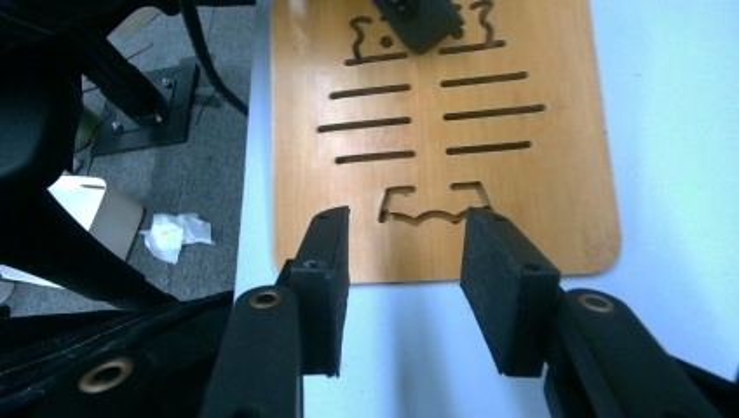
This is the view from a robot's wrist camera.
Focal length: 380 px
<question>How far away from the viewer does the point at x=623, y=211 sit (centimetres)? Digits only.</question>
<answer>16</answer>
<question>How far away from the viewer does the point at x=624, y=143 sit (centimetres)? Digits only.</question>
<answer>17</answer>
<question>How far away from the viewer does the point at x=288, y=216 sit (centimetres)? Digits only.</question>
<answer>17</answer>
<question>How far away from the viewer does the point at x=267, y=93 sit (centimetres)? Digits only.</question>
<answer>21</answer>
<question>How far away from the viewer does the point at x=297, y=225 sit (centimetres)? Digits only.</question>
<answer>17</answer>
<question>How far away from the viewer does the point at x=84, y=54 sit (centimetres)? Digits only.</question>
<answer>93</answer>
